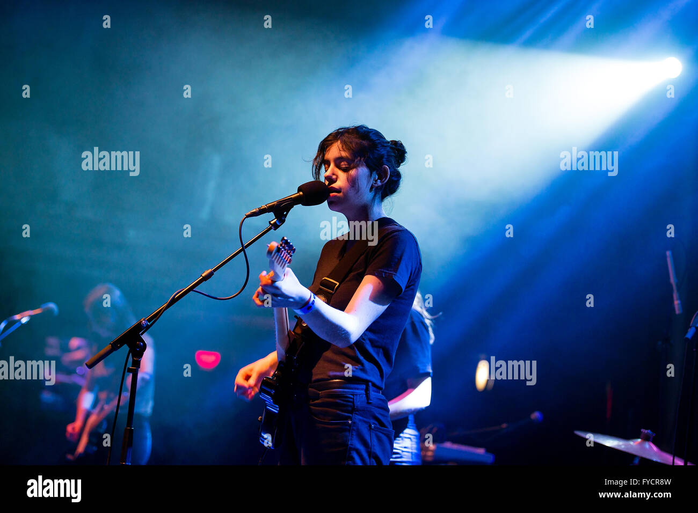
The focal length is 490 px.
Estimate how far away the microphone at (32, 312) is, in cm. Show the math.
Edge pixels: (6, 319), (58, 311)
Physical size parallel to the image plane ~ 38.3 cm
Size in pixels = sqrt((58 - 6)**2 + (319 - 311)**2) = 53 px
Depth = focal length * physical size / size in pixels = 490 * 38.3 / 53 = 354.1 cm
